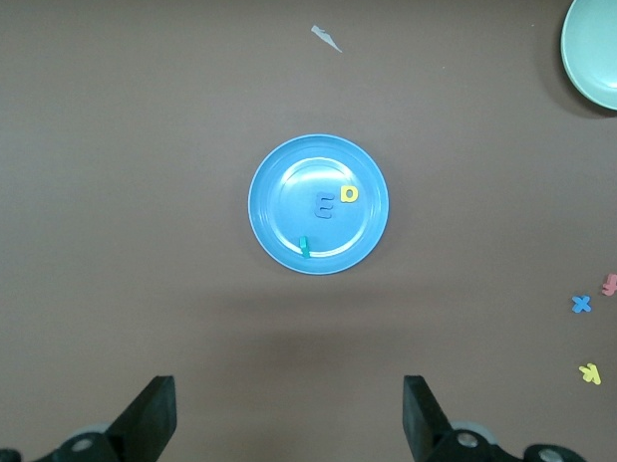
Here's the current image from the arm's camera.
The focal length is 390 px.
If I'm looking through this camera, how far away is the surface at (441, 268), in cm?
57.4 centimetres

